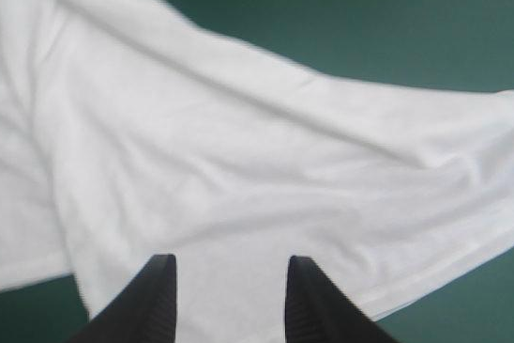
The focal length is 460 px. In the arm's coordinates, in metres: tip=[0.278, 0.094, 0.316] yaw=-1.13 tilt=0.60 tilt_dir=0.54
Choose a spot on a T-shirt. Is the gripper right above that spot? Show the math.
T-shirt: at (208, 150)
Going straight down, the gripper lands at: (244, 282)
Offset right in the image ≈ -0.030 m
Offset up in the image ≈ 0.099 m
Image right, in the arm's axes = (cos(yaw), sin(yaw)) = (cos(-1.13), sin(-1.13)) = (0.427, -0.904)
Image up, in the arm's axes = (-sin(yaw), cos(yaw)) = (0.904, 0.427)
Move = offset right * image right + offset up * image up = -0.030 * (0.427, -0.904) + 0.099 * (0.904, 0.427) = (0.077, 0.069) m
New position = tip + move = (0.278, 0.094) + (0.077, 0.069) = (0.355, 0.163) m
Length of the move = sqrt(0.077^2 + 0.069^2) = 0.103 m
Lined up (within 0.02 m)? 0.103 >= 0.02, so no
